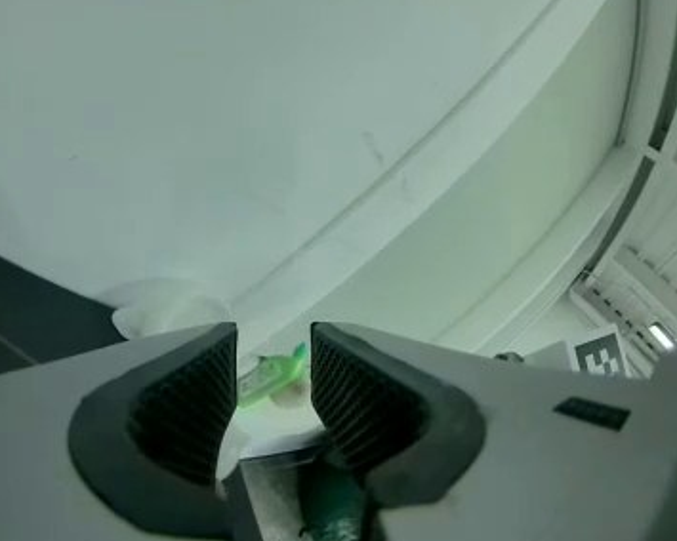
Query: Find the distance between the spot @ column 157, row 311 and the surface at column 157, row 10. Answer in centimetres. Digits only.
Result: 23.2
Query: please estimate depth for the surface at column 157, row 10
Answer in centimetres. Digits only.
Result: 8.4
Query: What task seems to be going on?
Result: Gripper reaching toward a green object
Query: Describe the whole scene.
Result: A gripper with two dark, ridged finger pads points toward a bright green object near a pale surface. Large white panels fill most of the view, with a dark area at the left. At the right are a black-and-white square marker and what looks like a ceiling with a bright light.
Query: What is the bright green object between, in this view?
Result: The two dark gripper pads
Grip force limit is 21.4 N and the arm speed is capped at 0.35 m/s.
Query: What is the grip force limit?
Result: The grip force limit is 21.4 N.
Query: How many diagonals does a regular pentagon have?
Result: A regular pentagon has five diagonals.
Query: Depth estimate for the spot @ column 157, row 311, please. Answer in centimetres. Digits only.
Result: 22.7
